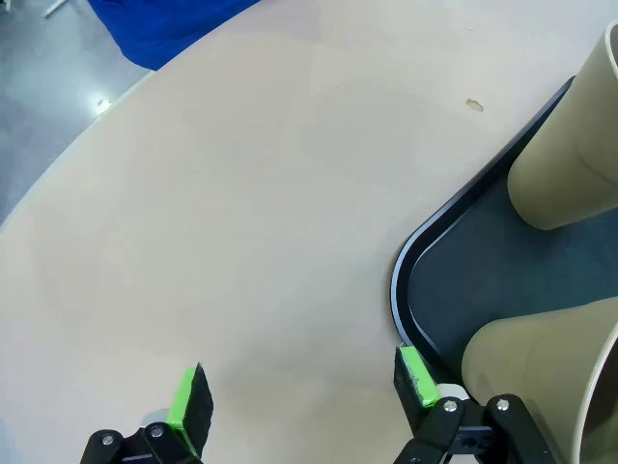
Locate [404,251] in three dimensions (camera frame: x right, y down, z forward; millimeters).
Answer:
(68, 8, 229)

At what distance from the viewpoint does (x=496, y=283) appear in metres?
0.219

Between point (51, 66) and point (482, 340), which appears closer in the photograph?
point (482, 340)

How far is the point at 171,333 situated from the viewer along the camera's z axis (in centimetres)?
23.8

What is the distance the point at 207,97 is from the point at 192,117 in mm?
22

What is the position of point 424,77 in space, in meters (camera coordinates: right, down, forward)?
(0.102, -0.136, 0.262)

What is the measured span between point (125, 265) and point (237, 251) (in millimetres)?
94

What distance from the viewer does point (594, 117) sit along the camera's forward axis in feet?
0.386

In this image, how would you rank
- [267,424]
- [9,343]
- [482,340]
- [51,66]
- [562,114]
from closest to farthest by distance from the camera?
1. [562,114]
2. [482,340]
3. [267,424]
4. [9,343]
5. [51,66]

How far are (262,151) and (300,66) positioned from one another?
0.087 metres

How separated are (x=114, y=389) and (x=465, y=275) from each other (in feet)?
0.909

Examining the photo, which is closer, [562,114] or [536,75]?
[562,114]

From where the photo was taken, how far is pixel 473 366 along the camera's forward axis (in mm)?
185

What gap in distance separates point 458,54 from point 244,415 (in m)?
0.344

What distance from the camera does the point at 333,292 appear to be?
0.233 m

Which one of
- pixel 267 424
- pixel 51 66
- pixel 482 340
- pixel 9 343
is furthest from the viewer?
pixel 51 66

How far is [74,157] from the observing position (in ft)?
0.927

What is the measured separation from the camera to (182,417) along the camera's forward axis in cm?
9.7

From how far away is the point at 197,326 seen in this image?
237 millimetres

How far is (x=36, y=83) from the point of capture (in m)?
1.338

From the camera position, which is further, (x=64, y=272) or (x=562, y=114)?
(x=64, y=272)

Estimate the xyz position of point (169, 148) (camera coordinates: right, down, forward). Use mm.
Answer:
(-110, -75, 270)

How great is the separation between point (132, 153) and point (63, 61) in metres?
1.742
